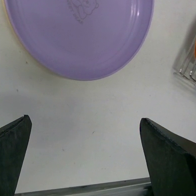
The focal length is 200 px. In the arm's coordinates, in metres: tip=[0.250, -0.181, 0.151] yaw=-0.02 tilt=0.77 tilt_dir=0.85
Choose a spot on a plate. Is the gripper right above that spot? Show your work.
Plate: at (78, 21)
Going straight down, the gripper lands at: (33, 81)
Error right in the picture: about 0.064 m
Error up in the picture: about 0.078 m
Picture right, in the arm's axes = (cos(yaw), sin(yaw)) = (cos(-0.02), sin(-0.02)) = (1.000, -0.020)
Picture up, in the arm's axes = (-sin(yaw), cos(yaw)) = (0.020, 1.000)
Move = error right * picture right + error up * picture up = 0.064 * (1.000, -0.020) + 0.078 * (0.020, 1.000) = (0.066, 0.077) m
New position = tip + move = (0.250, -0.181) + (0.066, 0.077) = (0.316, -0.104) m
Length of the move = sqrt(0.066^2 + 0.077^2) = 0.101 m
Lined up (within 0.02 m)? 0.101 >= 0.02, so no
